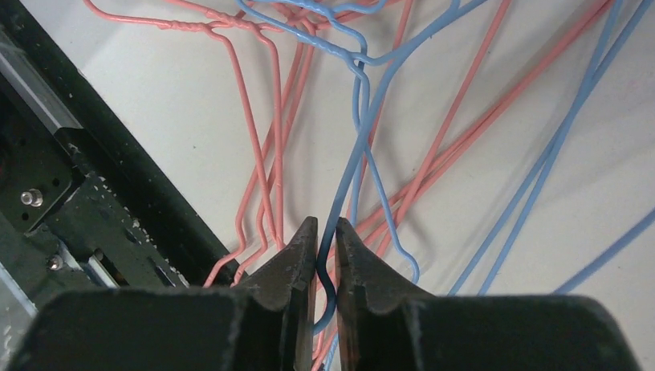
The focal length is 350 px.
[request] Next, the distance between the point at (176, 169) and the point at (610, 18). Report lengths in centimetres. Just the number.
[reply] 28.8
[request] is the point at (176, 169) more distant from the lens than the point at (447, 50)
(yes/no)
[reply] Yes
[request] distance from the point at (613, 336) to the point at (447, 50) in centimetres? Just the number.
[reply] 20.8
